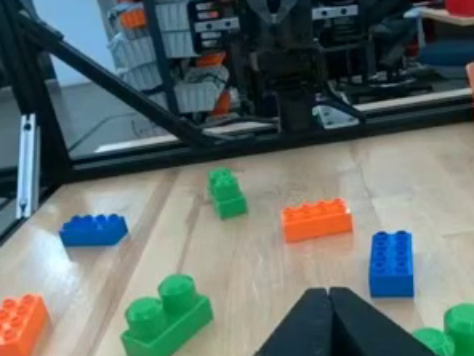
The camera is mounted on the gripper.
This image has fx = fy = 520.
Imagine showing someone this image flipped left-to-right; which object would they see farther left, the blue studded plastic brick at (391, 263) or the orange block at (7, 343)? the blue studded plastic brick
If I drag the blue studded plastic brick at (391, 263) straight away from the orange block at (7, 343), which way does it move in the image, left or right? right
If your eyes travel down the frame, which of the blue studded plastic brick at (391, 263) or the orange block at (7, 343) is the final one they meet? the orange block
